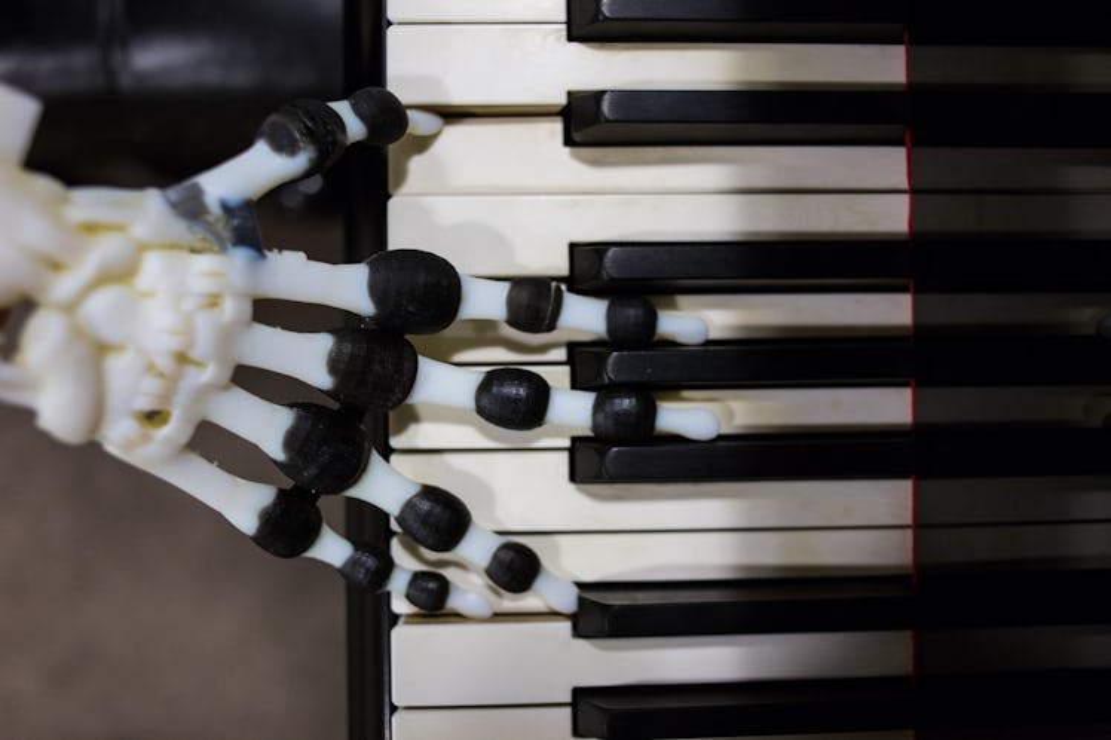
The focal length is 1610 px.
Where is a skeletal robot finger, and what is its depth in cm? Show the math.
Location: (440, 382)
Edges: (235, 346), (716, 431)
Span in pixels = sqrt((716 - 235)**2 + (431 - 346)**2) = 488 px
True span ~ 13.3 cm
Depth = focal length * true span / span in pixels = 1610 * 13.3 / 488 = 43.9 cm
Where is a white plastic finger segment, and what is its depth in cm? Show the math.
Location: (308, 281)
Edges: (238, 271), (369, 294)
Span in pixels = sqrt((369 - 238)**2 + (294 - 271)**2) = 133 px
True span ~ 3.4 cm
Depth = focal length * true span / span in pixels = 1610 * 3.4 / 133 = 41.2 cm
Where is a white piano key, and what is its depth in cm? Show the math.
Location: (605, 64)
Edges: (386, 64), (903, 64)
Span in pixels = 903 - 386 = 517 px
True span ~ 15.0 cm
Depth = focal length * true span / span in pixels = 1610 * 15.0 / 517 = 46.7 cm
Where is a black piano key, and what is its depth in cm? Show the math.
Location: (738, 266)
Edges: (572, 266), (908, 263)
Span in pixels = sqrt((908 - 572)**2 + (266 - 263)**2) = 336 px
True span ~ 9.6 cm
Depth = focal length * true span / span in pixels = 1610 * 9.6 / 336 = 46.0 cm
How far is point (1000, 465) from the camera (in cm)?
45.3
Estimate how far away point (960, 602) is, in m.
0.46
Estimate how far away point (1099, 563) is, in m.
0.46
